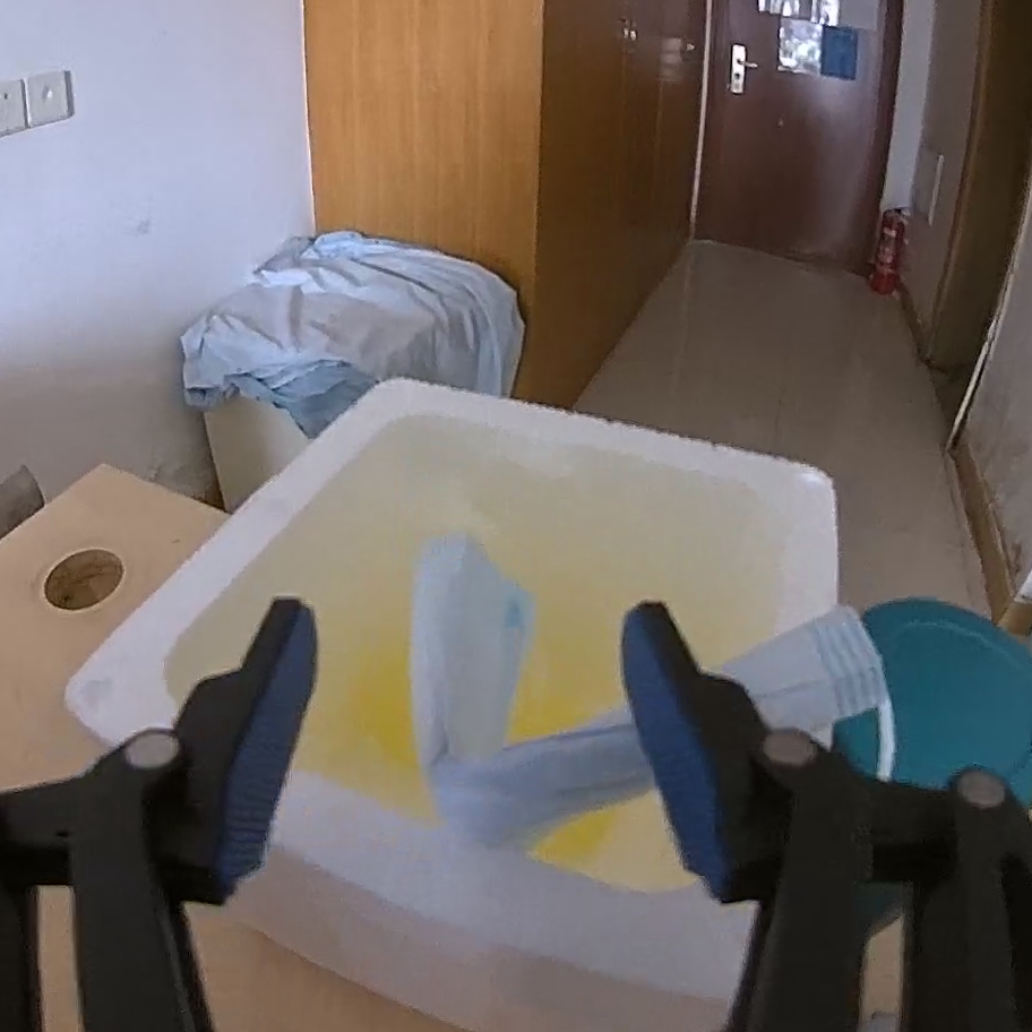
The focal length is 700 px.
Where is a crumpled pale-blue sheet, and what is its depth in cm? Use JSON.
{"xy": [354, 335], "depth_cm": 128.0}
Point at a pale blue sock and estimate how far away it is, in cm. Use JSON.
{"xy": [547, 771], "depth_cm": 12.3}
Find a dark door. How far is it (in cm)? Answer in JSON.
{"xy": [801, 86], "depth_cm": 302.7}
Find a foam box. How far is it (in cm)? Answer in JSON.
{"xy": [705, 476], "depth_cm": 23.0}
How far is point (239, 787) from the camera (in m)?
0.07
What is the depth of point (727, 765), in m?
0.07
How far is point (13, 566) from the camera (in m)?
0.41
